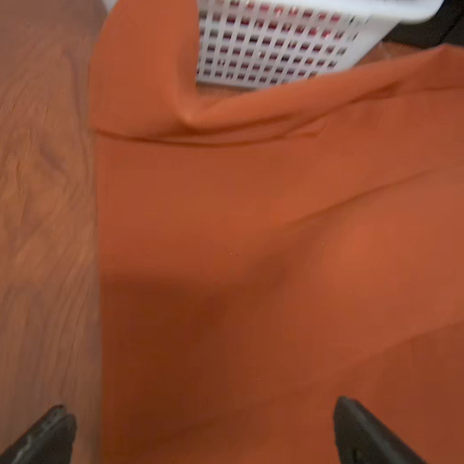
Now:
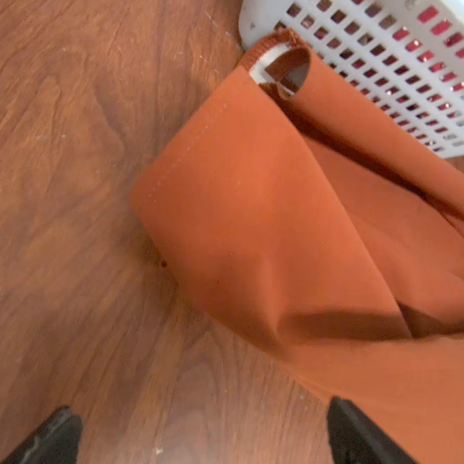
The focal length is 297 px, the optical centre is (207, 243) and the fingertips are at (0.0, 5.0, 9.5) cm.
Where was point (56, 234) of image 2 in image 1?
[31, 245]
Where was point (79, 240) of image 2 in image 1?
[47, 244]
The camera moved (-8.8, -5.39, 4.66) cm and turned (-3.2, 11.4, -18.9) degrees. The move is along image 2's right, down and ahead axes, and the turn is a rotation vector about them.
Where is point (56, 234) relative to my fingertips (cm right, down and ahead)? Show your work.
In image 1: (31, 245)
Lens distortion: small
Without the rotation = (31, 245) rotated by (3.2, -11.4, 18.9) degrees = (-48, 150)
Shift in x = -48 - 56 = -104 px
Pixels from centre = -48 - 207 = -255 px
Depth = (focal length * move right - pixels from centre * move ahead) / shift = (297 * (-8.8) - (-255) * 4.66) / (-104) = (-2613.6 - (-1188.3)) / (-104) = -1425.3 / (-104) = 13.7 cm
Right of the camera = (x - centre x) * depth / focal length = (56 - 207) * 13.7 / 297 = -7.0 cm
Down from the camera = (y - centre y) * depth / focal length = (234 - 243) * 13.7 / 297 = -0.4 cm
From the fingertips = (right, down, depth) - fingertips = (-7.0, -0.4, 13.7) - (0.0, 5.0, 9.5) = (-7.0, -5.4, 4.2) cm
Between the fingers? no
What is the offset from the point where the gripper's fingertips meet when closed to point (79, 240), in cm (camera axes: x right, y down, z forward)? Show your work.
In image 1: (47, 244)
Lens distortion: small
Without the rotation = (47, 244) rotated by (3.2, -11.4, 18.9) degrees = (-27, 156)
Shift in x = -27 - 79 = -106 px
Pixels from centre = -27 - 207 = -234 px
Depth = (focal length * move right - pixels from centre * move ahead) / shift = (297 * (-8.8) - (-234) * 4.66) / (-106) = (-2613.6 - (-1090.44)) / (-106) = -1523.16 / (-106) = 14.4 cm
Right of the camera = (x - centre x) * depth / focal length = (79 - 207) * 14.4 / 297 = -6.2 cm
Down from the camera = (y - centre y) * depth / focal length = (240 - 243) * 14.4 / 297 = -0.1 cm
From the fingertips = (right, down, depth) - fingertips = (-6.2, -0.1, 14.4) - (0.0, 5.0, 9.5) = (-6.2, -5.1, 4.9) cm
Between the fingers? no
